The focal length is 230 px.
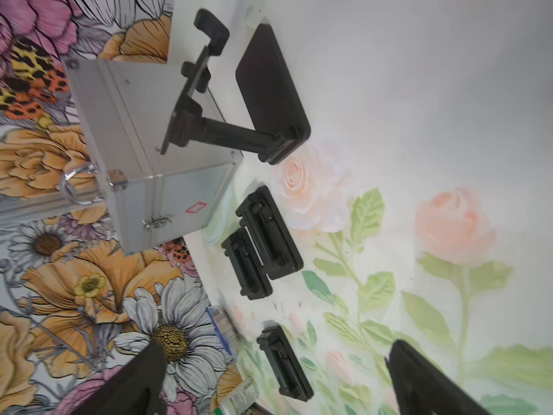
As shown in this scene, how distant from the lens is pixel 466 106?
13.8 cm

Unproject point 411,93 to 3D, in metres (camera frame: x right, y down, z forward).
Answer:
(0.090, -0.071, 0.157)

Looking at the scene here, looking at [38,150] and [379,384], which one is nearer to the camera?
[379,384]

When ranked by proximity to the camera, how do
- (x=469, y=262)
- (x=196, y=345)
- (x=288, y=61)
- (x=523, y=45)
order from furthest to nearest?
1. (x=196, y=345)
2. (x=288, y=61)
3. (x=469, y=262)
4. (x=523, y=45)

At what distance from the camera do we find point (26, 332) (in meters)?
0.517

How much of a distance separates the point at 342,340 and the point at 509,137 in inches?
9.67

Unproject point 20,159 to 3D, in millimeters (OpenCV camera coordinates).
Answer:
(-513, -90, 470)

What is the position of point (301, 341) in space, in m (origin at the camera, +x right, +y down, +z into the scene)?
(0.038, 0.194, 0.354)

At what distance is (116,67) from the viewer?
0.290m

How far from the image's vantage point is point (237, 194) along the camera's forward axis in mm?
381

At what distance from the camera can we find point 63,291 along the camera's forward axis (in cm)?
57.3

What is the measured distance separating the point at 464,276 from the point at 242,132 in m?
0.204

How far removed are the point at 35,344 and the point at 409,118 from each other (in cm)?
81.2

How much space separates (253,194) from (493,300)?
24.7 centimetres

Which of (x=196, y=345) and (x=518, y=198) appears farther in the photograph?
(x=196, y=345)

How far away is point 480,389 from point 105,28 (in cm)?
58.5

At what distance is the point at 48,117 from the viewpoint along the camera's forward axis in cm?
42.8

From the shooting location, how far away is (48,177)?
547 millimetres

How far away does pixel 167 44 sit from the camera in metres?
0.422

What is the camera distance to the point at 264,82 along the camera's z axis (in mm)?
252

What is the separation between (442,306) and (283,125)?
0.668 ft

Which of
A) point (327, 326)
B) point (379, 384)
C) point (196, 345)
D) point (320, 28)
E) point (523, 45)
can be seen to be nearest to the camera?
point (523, 45)

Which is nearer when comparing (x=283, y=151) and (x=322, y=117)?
(x=322, y=117)

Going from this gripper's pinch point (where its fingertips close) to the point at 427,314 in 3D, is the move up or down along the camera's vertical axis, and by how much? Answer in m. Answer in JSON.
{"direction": "down", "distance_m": 0.028}

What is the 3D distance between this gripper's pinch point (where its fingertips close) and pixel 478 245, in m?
0.146

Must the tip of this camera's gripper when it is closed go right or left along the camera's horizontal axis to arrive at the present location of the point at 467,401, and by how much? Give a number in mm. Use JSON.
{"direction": "right", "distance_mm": 51}

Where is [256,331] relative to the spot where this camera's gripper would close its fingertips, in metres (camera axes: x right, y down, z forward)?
(-0.042, 0.188, 0.383)
